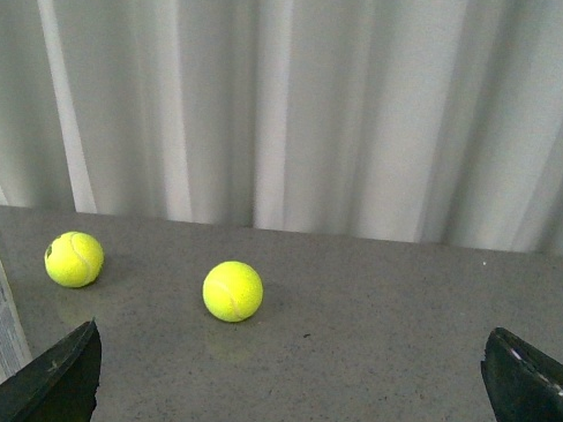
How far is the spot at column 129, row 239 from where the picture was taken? 65.7 centimeters.
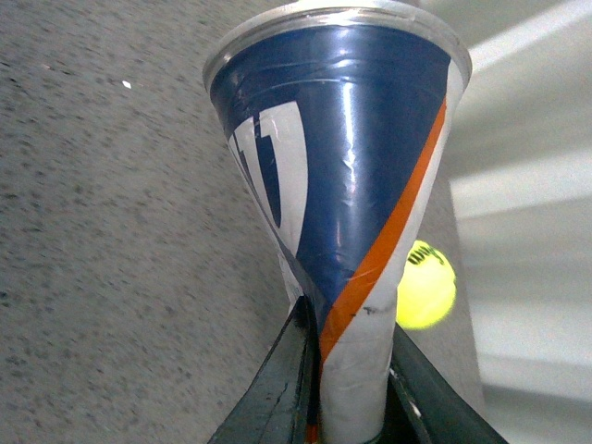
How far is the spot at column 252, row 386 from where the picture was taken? 6.7 centimeters.
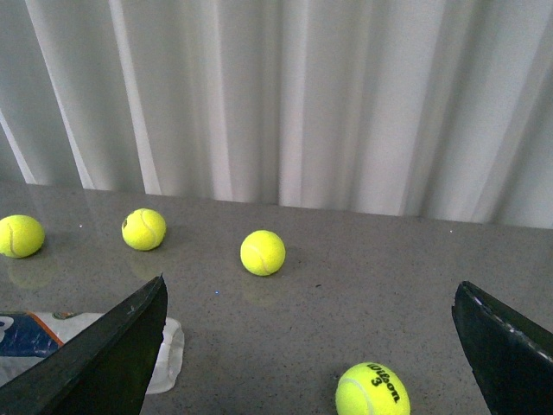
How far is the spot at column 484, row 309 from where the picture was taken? 8.6 centimeters.
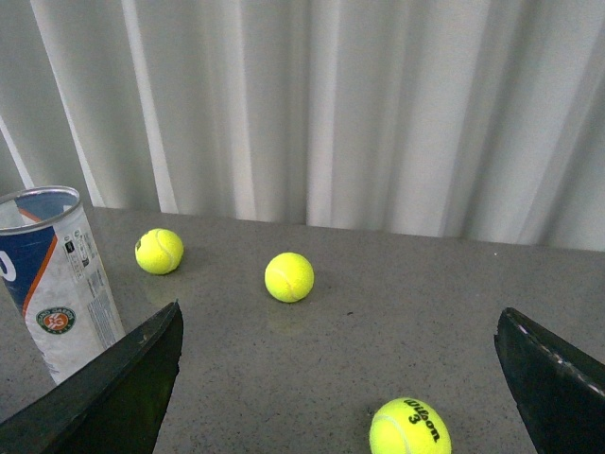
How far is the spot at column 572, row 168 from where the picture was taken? 62.3 centimeters.
